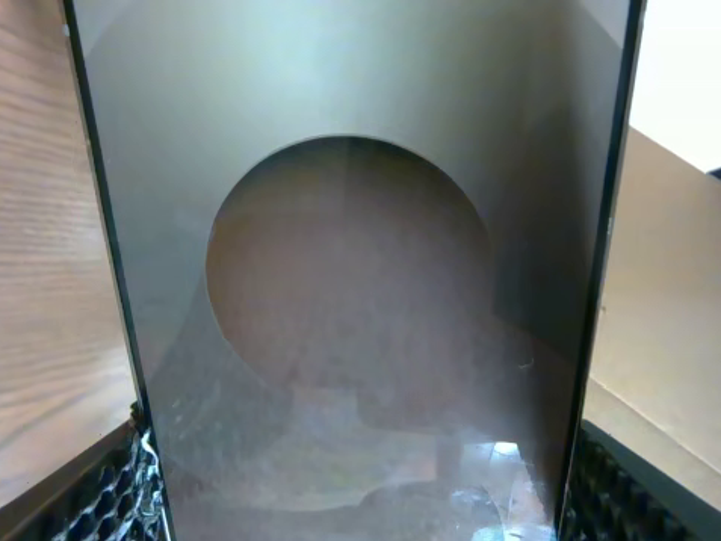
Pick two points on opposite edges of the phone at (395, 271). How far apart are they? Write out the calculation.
Actual size ≈ 7.5 cm
Edges: (115, 271), (600, 271)
Size in pixels = 600 − 115 = 485 px
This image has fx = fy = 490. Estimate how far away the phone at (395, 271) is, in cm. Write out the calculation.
Depth = focal length × actual size ÷ size in pixels = 490 × 7.5 ÷ 485 = 7.6 cm
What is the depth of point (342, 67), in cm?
6.7
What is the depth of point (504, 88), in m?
0.069
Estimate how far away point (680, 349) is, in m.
0.874
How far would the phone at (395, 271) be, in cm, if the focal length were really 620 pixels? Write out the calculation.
Depth = focal length × actual size ÷ size in pixels = 620 × 7.5 ÷ 485 = 9.6 cm
